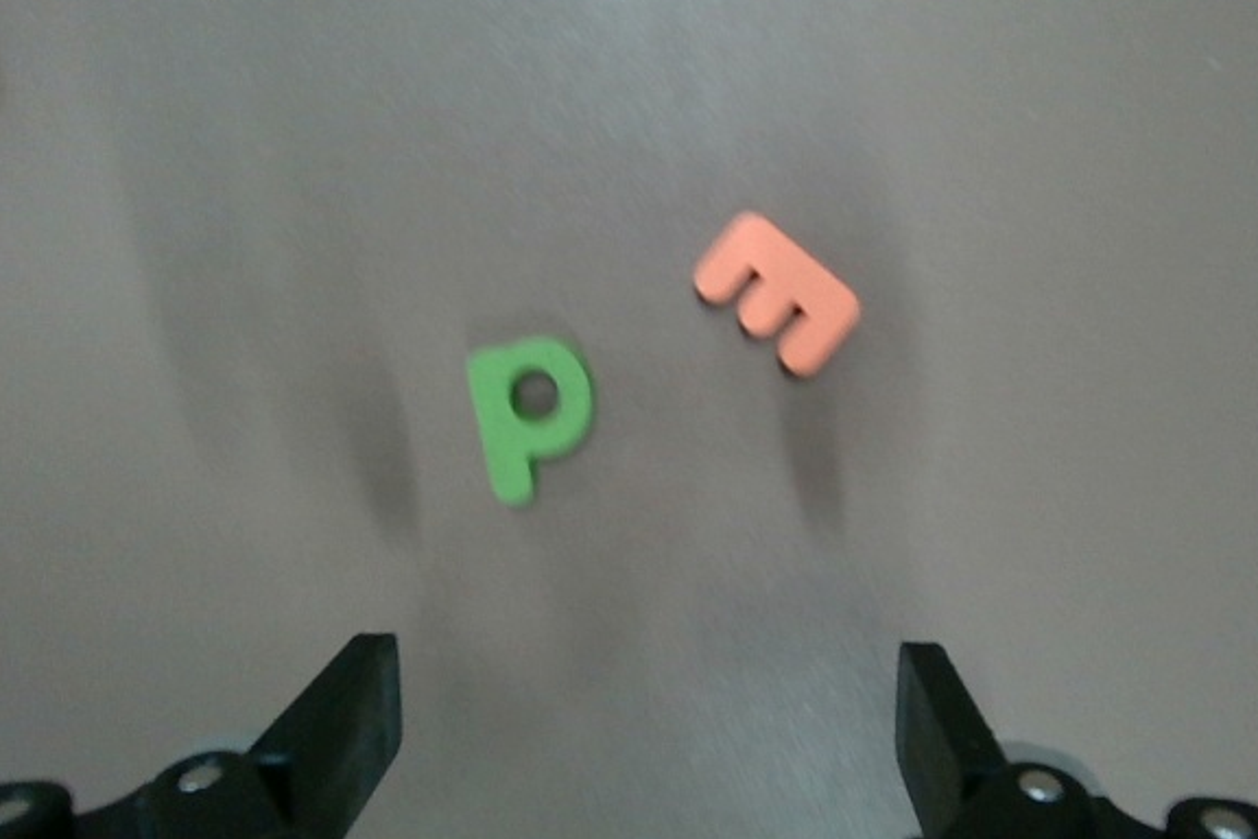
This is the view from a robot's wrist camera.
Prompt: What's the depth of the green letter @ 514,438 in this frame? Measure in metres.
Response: The green letter @ 514,438 sits about 0.176 metres away.

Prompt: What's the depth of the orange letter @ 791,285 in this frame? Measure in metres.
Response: The orange letter @ 791,285 sits about 0.175 metres away.

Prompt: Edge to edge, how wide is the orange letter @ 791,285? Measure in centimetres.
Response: I'd estimate 2.0 centimetres.

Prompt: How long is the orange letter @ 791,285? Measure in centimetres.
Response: 3.3 centimetres, roughly.

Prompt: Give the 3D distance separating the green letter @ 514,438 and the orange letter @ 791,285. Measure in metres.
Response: It's about 0.065 metres.

